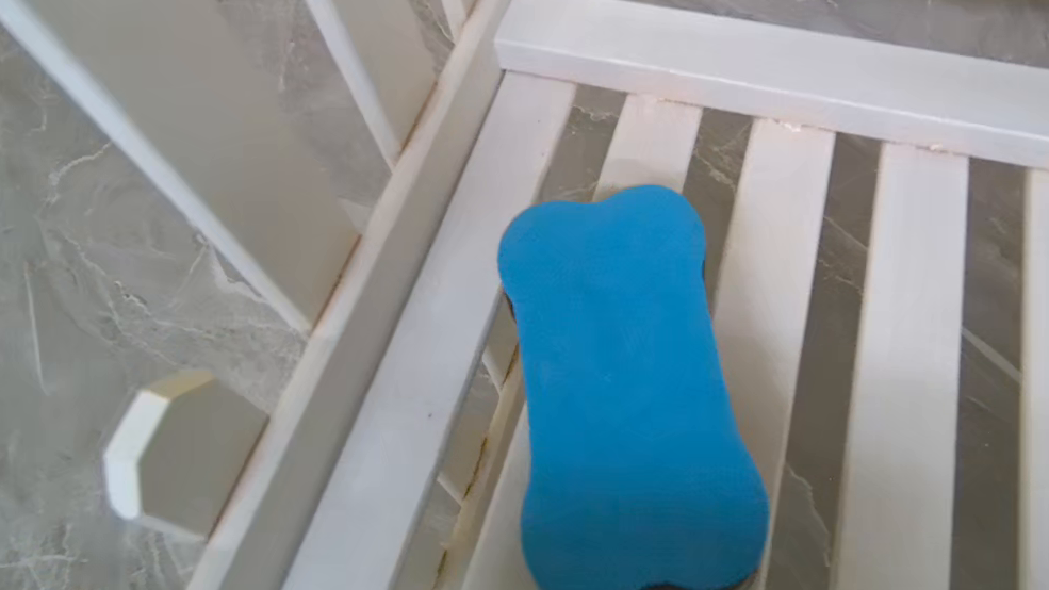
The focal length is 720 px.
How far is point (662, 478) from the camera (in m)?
0.118
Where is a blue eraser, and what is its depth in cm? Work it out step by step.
Pixel: (644, 510)
Edges: (529, 422), (725, 388)
Size in pixels = √((725 − 529)² + (422 − 388)²) = 199 px
True size ≈ 3.4 cm
Distance = focal length × true size ÷ size in pixels = 720 × 3.4 ÷ 199 = 12.3 cm
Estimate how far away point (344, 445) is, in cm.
13.8
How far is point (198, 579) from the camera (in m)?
0.113
